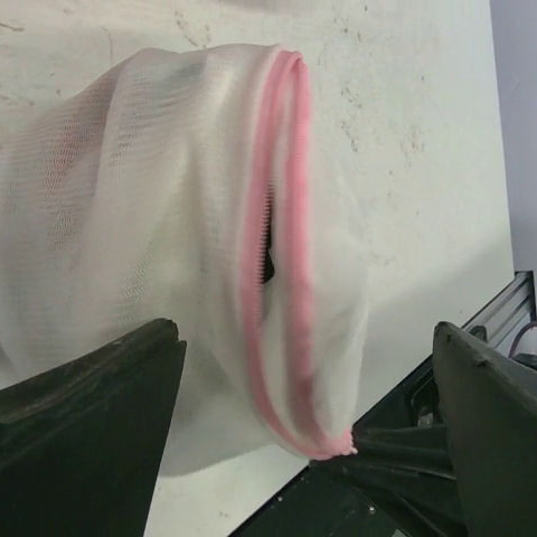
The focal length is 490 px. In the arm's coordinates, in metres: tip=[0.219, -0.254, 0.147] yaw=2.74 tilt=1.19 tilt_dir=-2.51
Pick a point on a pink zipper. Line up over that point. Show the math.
Pink zipper: pixel (289, 69)
Going straight down, the gripper lands at: (89, 313)
Offset right in the picture ≈ -0.011 m, ignoring height (the point only appears right of the landing spot because of the viewpoint)
Offset up in the picture ≈ 0.076 m
Picture right, in the arm's axes = (cos(yaw), sin(yaw)) = (cos(2.74), sin(2.74)) = (-0.920, 0.391)
Picture up, in the arm's axes = (-sin(yaw), cos(yaw)) = (-0.391, -0.920)
Move = offset right * picture right + offset up * picture up = -0.011 * (-0.920, 0.391) + 0.076 * (-0.391, -0.920) = (-0.020, -0.074) m
Target = tip + move = (0.219, -0.254) + (-0.020, -0.074) = (0.199, -0.328) m
Distance to move = sqrt((-0.020)^2 + (-0.074)^2) = 0.077 m
Lined up to begin with (within 0.02 m)? 0.077 >= 0.02, so no
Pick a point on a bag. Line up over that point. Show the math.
Bag: pixel (170, 212)
Going straight down, the gripper lands at: (89, 313)
Offset right in the picture ≈ -0.035 m, ignoring height (the point only appears right of the landing spot because of the viewpoint)
Offset up in the picture ≈ 0.033 m
Picture right, in the arm's axes = (cos(yaw), sin(yaw)) = (cos(2.74), sin(2.74)) = (-0.920, 0.391)
Picture up, in the arm's axes = (-sin(yaw), cos(yaw)) = (-0.391, -0.920)
Move = offset right * picture right + offset up * picture up = -0.035 * (-0.920, 0.391) + 0.033 * (-0.391, -0.920) = (0.019, -0.044) m
Target = tip + move = (0.219, -0.254) + (0.019, -0.044) = (0.238, -0.298) m
Distance to move = sqrt(0.019^2 + (-0.044)^2) = 0.048 m
Lined up to begin with (within 0.02 m)? 0.048 >= 0.02, so no
